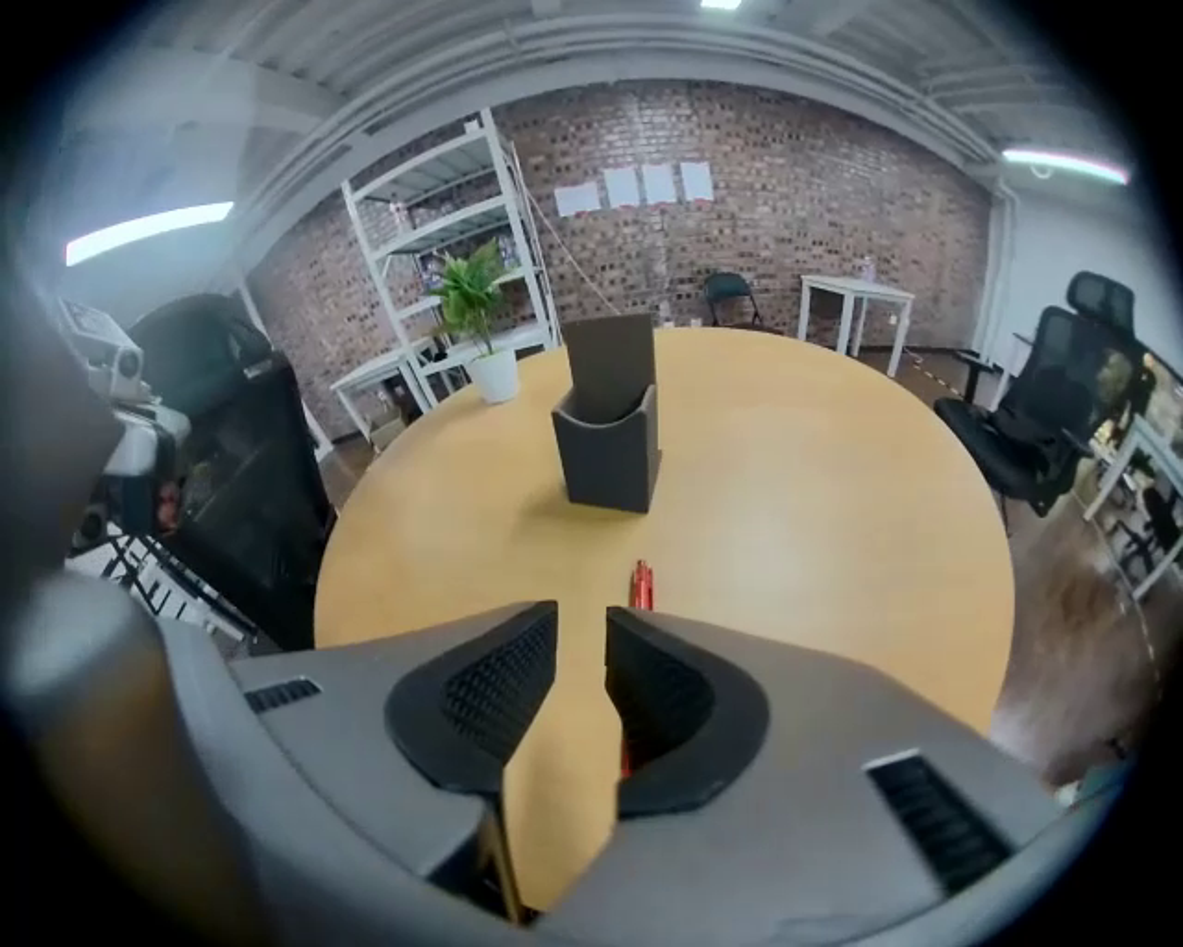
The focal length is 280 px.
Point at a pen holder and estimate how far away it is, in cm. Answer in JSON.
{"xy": [610, 435], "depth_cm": 22.3}
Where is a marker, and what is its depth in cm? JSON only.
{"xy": [640, 587], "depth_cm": 19.4}
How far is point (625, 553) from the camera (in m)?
0.224
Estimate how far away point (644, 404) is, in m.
0.210
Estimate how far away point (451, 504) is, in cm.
32.1
